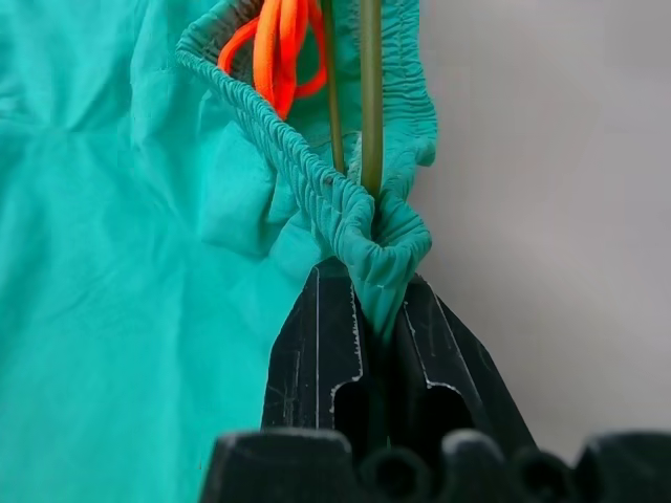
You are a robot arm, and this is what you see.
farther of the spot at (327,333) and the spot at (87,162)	spot at (87,162)
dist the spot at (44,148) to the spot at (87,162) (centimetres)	2.3
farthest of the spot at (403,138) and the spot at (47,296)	spot at (47,296)
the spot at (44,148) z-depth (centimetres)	18.9
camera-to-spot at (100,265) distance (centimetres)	17.2
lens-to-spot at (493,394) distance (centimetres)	6.0
